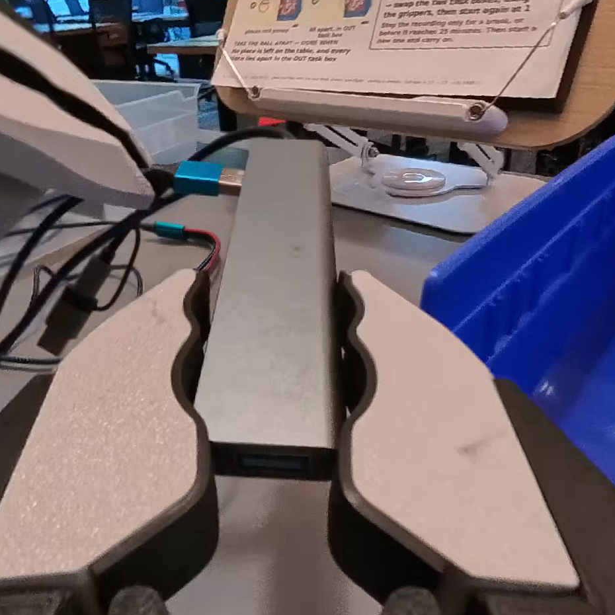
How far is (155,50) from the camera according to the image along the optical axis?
89.04 inches

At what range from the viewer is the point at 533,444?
8.2cm

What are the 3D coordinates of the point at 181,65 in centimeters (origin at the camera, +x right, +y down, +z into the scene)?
(-54.7, -103.1, 225.4)

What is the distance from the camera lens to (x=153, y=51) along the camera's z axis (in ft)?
7.42

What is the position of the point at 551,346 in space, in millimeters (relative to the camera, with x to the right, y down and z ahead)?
(121, 20, 276)

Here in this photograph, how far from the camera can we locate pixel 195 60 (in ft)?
7.26

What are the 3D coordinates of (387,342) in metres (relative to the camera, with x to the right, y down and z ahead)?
(0.015, 0.007, 0.103)

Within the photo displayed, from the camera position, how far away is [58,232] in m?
0.45

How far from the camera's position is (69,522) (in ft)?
0.22

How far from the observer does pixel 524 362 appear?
9.70 inches

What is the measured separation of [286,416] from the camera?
94 millimetres

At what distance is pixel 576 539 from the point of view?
0.228ft
